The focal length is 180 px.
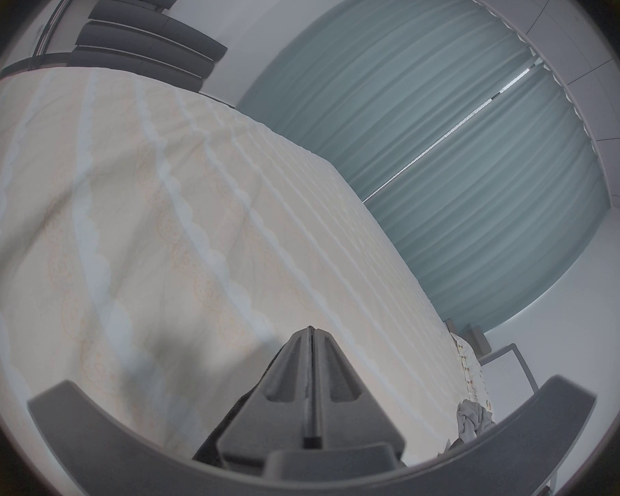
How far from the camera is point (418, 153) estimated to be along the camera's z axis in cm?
105.0

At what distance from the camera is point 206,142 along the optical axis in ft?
0.65

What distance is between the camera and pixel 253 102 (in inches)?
57.13

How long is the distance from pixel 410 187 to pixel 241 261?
53.18 inches

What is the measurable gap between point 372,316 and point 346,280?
2.92 inches

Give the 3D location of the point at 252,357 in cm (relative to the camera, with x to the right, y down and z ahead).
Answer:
(-3.8, 7.4, 10.4)

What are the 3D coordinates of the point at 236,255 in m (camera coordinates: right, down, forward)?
(-0.063, 0.007, 0.143)

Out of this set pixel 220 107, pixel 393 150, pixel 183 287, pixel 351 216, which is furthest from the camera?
pixel 393 150

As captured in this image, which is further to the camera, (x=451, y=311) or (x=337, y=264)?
(x=451, y=311)

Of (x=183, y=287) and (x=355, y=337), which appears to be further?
(x=355, y=337)

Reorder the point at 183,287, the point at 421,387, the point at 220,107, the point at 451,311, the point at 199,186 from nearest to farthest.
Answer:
the point at 183,287 → the point at 199,186 → the point at 421,387 → the point at 220,107 → the point at 451,311

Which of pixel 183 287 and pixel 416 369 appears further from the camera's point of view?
pixel 416 369

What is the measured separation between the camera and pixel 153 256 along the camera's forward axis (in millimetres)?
90

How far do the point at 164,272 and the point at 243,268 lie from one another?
62mm

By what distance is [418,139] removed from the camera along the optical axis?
1021 mm

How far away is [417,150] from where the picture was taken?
3.436 ft

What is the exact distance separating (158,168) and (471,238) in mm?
1652

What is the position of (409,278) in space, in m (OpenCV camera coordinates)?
(0.484, 0.150, 0.793)

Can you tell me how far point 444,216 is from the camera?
1.10 metres

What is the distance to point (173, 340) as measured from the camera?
76 mm

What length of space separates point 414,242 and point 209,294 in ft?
4.68

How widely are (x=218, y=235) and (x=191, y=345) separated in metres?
0.09

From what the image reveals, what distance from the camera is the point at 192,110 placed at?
21.0 centimetres
